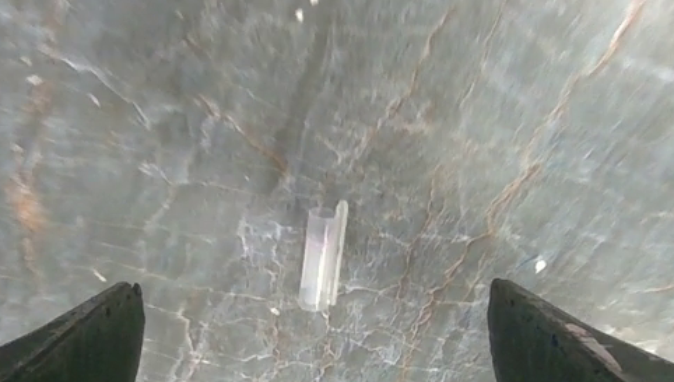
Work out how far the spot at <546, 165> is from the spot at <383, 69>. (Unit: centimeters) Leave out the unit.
7.0
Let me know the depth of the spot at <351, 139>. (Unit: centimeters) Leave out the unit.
21.9
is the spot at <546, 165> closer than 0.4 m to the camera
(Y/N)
Y
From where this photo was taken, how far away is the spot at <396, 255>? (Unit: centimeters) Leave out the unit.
23.6
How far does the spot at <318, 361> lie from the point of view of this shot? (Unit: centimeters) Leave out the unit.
25.3
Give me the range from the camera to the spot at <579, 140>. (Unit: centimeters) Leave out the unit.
22.0
